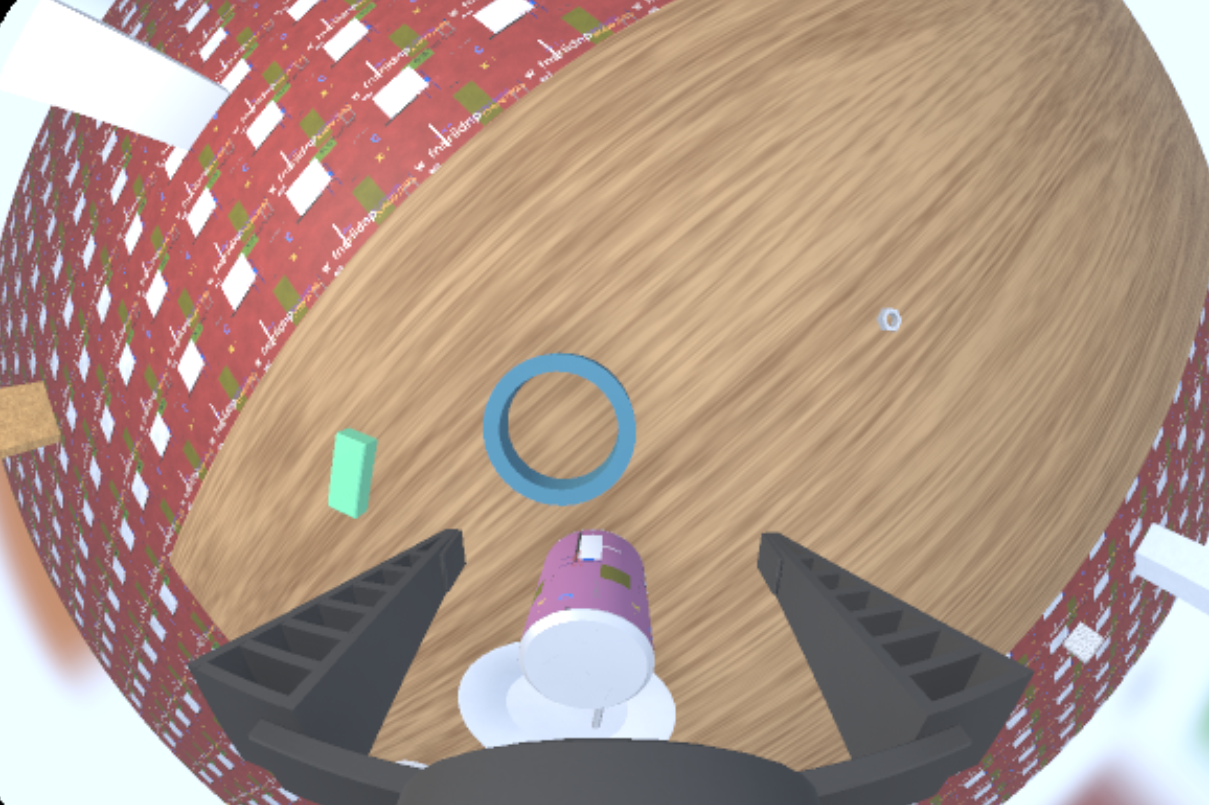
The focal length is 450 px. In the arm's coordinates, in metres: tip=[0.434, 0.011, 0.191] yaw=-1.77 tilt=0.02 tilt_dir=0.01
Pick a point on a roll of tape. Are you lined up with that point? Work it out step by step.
Roll of tape: at (536, 479)
Where the gripper would land: (613, 446)
Gap right in the picture ≈ -0.051 m
Gap up in the picture ≈ -0.020 m
Picture right, in the arm's axes = (cos(yaw), sin(yaw)) = (cos(-1.77), sin(-1.77)) = (-0.198, -0.980)
Picture up, in the arm's axes = (-sin(yaw), cos(yaw)) = (0.980, -0.198)
Move = gap right × picture right + gap up × picture up = -0.051 × (-0.198, -0.980) + (-0.020) × (0.980, -0.198) = (-0.010, 0.054) m
Target = tip + move = (0.434, 0.011) + (-0.010, 0.054) = (0.424, 0.065) m
Distance to move = √((-0.010)² + 0.054²) = 0.055 m
Lined up (within 0.02 m)? 0.055 ≥ 0.02, so no
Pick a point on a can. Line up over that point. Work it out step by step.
Can: at (588, 624)
Where the gripper would land: (613, 446)
Gap right in the picture ≈ -0.011 m
Gap up in the picture ≈ -0.067 m
Picture right, in the arm's axes = (cos(yaw), sin(yaw)) = (cos(-1.77), sin(-1.77)) = (-0.198, -0.980)
Picture up, in the arm's axes = (-sin(yaw), cos(yaw)) = (0.980, -0.198)
Move = gap right × picture right + gap up × picture up = -0.011 × (-0.198, -0.980) + (-0.067) × (0.980, -0.198) = (-0.063, 0.024) m
Target = tip + move = (0.434, 0.011) + (-0.063, 0.024) = (0.371, 0.035) m
Distance to move = √((-0.063)² + 0.024²) = 0.067 m
Lined up before the move (within 0.02 m)? 0.067 ≥ 0.02, so no
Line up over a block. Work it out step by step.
Block: at (352, 471)
Where the gripper would land: (613, 446)
Gap right in the picture ≈ -0.190 m
Gap up in the picture ≈ -0.019 m
Picture right, in the arm's axes = (cos(yaw), sin(yaw)) = (cos(-1.77), sin(-1.77)) = (-0.198, -0.980)
Picture up, in the arm's axes = (-sin(yaw), cos(yaw)) = (0.980, -0.198)
Move = gap right × picture right + gap up × picture up = -0.190 × (-0.198, -0.980) + (-0.019) × (0.980, -0.198) = (0.019, 0.190) m
Target = tip + move = (0.434, 0.011) + (0.019, 0.190) = (0.453, 0.201) m
Distance to move = √(0.019² + 0.190²) = 0.191 m
Lined up before the move (within 0.02 m)? 0.191 ≥ 0.02, so no
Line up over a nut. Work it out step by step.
Nut: at (894, 318)
Where the gripper would land: (613, 446)
Gap right in the picture ≈ 0.208 m
Gap up in the picture ≈ 0.096 m
Picture right, in the arm's axes = (cos(yaw), sin(yaw)) = (cos(-1.77), sin(-1.77)) = (-0.198, -0.980)
Picture up, in the arm's axes = (-sin(yaw), cos(yaw)) = (0.980, -0.198)
Move = gap right × picture right + gap up × picture up = 0.208 × (-0.198, -0.980) + 0.096 × (0.980, -0.198) = (0.053, -0.223) m
Target = tip + move = (0.434, 0.011) + (0.053, -0.223) = (0.487, -0.212) m
Distance to move = √(0.053² + (-0.223)²) = 0.229 m
Lined up before the move (within 0.02 m)? 0.229 ≥ 0.02, so no
